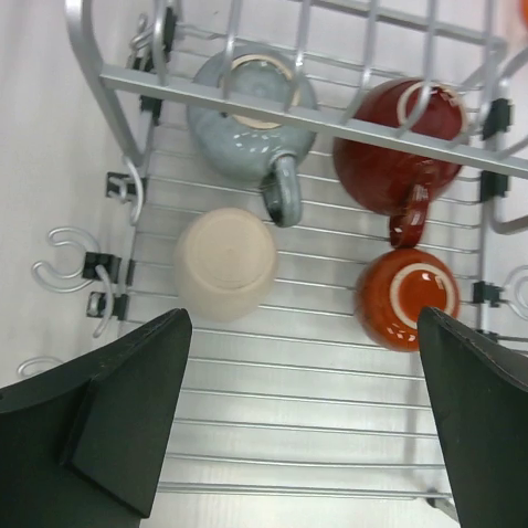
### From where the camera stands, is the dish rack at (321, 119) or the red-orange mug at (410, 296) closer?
dish rack

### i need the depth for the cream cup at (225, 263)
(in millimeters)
245

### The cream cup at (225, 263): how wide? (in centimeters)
5.9

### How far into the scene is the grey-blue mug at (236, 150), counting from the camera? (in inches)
11.3

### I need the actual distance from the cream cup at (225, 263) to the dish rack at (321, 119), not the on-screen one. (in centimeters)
9.5

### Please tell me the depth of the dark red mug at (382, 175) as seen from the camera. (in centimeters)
33.3

